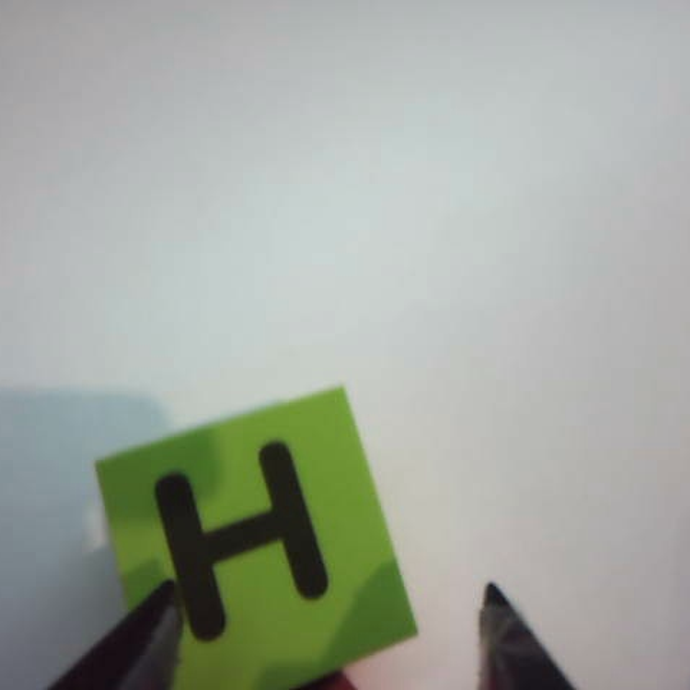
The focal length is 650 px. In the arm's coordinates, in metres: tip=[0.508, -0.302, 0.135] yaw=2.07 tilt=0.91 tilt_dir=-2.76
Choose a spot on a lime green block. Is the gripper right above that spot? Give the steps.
Lime green block: pixel (253, 525)
Going straight down, the gripper lands at: (316, 609)
Offset right in the image ≈ -0.013 m
Offset up in the image ≈ 0.014 m
Image right, in the arm's axes = (cos(yaw), sin(yaw)) = (cos(2.07), sin(2.07)) = (-0.479, 0.878)
Image up, in the arm's axes = (-sin(yaw), cos(yaw)) = (-0.878, -0.479)
Move = offset right × image right + offset up × image up = -0.013 × (-0.479, 0.878) + 0.014 × (-0.878, -0.479) = (-0.006, -0.018) m
Goal = tip + move = (0.508, -0.302) + (-0.006, -0.018) = (0.502, -0.320) m
Distance to move = √((-0.006)² + (-0.018)²) = 0.019 m
Lined up (within 0.02 m)? 0.019 < 0.02, so yes
